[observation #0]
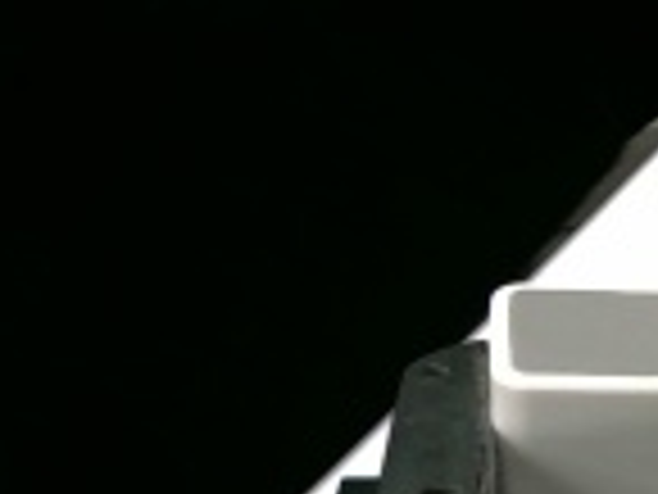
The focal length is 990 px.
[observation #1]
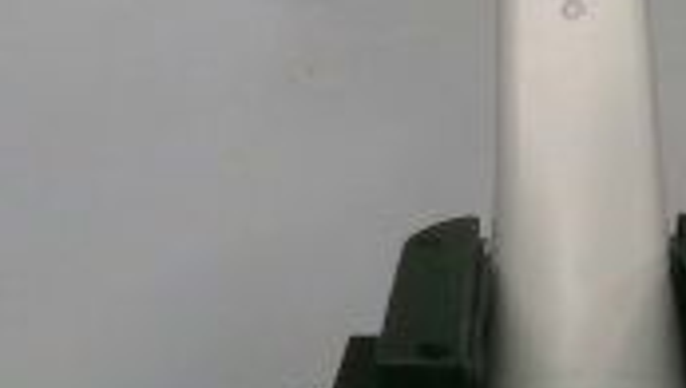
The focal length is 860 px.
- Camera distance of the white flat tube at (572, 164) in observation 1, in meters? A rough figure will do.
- approx. 0.09 meters
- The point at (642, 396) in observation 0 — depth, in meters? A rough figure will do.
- approx. 0.08 meters
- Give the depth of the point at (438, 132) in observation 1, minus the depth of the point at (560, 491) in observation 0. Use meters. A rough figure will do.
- 0.17 meters
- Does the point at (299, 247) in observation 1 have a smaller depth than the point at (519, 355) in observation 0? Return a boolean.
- false
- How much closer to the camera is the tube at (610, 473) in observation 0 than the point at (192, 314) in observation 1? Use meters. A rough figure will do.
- 0.13 meters
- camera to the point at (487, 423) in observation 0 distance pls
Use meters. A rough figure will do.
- approx. 0.08 meters
